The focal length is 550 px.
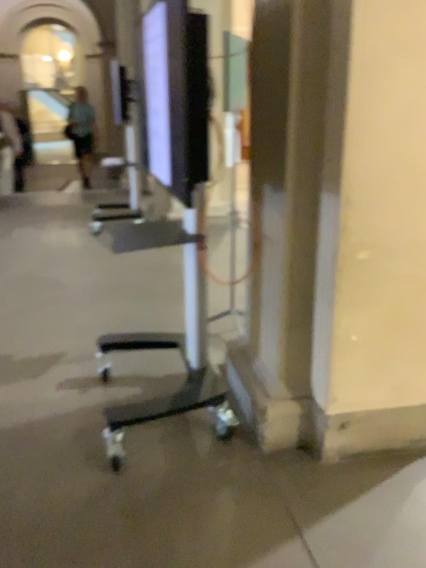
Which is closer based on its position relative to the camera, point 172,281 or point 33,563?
point 33,563

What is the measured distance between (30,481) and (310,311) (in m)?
1.33

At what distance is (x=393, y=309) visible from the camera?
87.8 inches

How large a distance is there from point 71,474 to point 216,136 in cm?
147

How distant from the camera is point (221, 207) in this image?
3.14 meters

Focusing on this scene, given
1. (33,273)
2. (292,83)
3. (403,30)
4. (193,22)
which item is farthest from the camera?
(33,273)

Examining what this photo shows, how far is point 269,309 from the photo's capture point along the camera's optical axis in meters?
2.42

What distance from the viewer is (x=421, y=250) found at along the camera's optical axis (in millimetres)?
2169

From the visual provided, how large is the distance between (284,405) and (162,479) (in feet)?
1.98

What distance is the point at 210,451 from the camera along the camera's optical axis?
242 centimetres

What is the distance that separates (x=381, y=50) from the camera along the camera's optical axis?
1.88 metres

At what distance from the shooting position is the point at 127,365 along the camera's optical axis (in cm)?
321

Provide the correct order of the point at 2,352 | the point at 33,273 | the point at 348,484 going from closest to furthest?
1. the point at 348,484
2. the point at 2,352
3. the point at 33,273

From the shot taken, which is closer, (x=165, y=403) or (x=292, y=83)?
(x=292, y=83)

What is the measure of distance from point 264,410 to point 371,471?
497 millimetres

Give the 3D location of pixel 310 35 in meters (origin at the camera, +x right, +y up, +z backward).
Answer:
(0.36, 0.92, -2.01)

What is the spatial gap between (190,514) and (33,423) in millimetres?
965

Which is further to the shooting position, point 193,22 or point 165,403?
point 165,403

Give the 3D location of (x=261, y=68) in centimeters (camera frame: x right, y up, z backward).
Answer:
(20, 88, -220)

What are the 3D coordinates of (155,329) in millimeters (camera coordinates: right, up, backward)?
(-389, -306, -3694)

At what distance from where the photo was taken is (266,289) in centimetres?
241

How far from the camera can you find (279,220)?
226 cm

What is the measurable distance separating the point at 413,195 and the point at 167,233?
47.0 inches
